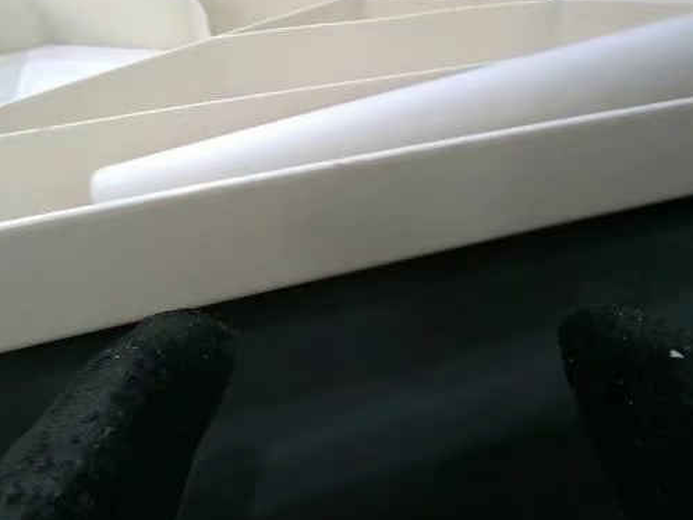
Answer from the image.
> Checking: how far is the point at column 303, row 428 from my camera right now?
120 mm
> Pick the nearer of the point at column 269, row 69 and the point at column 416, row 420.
The point at column 416, row 420
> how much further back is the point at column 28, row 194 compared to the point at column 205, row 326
49 mm
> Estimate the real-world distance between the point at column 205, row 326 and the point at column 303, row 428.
42 mm
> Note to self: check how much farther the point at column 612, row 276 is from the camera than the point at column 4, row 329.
37 mm
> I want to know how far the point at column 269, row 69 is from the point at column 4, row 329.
122 mm
